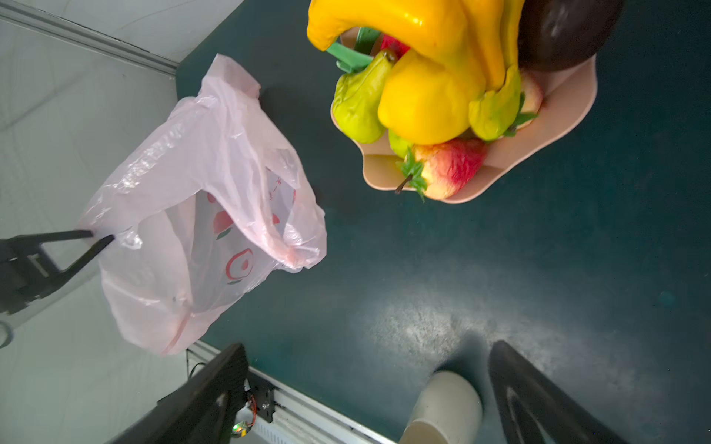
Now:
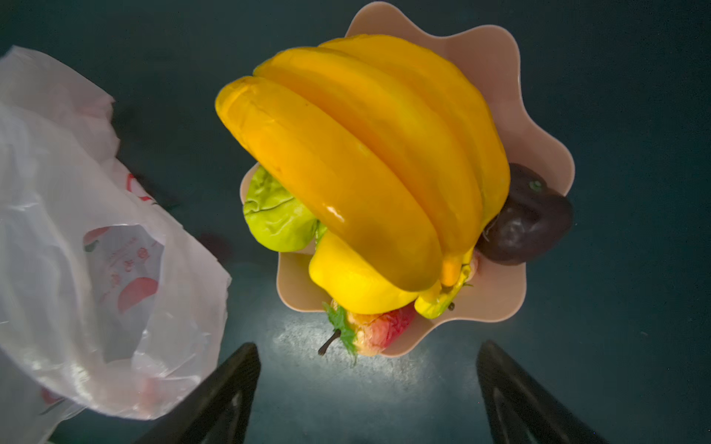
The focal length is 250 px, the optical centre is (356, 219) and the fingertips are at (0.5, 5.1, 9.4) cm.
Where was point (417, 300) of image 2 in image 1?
[469, 107]
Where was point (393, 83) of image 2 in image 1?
out of view
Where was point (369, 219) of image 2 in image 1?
out of view
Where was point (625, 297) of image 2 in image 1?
out of view
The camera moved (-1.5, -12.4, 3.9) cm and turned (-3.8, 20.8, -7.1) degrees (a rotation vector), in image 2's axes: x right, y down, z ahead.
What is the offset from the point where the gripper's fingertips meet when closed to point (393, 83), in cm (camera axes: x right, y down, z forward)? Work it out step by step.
Match in image 1: out of view, so can't triangulate
Depth by eye ≈ 10.8 cm
Right of the camera ≈ 1.6 cm
Down from the camera ≈ -5.5 cm
From the fingertips = (right, down, depth) - fingertips = (1.6, -5.5, 10.8) - (0.5, 5.1, 9.4) = (1.1, -10.6, 1.4) cm
Between the fingers? no
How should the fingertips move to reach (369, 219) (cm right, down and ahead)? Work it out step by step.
Match in image 1: out of view, so can't triangulate
Depth by eye ≈ 9.2 cm
Right of the camera = (x - centre x) * depth / focal length = (369 - 356) * 9.2 / 250 = 0.5 cm
Down from the camera = (y - centre y) * depth / focal length = (219 - 219) * 9.2 / 250 = 0.0 cm
From the fingertips = (right, down, depth) - fingertips = (0.5, 0.0, 9.2) - (0.5, 5.1, 9.4) = (0.0, -5.1, -0.2) cm
Between the fingers? no
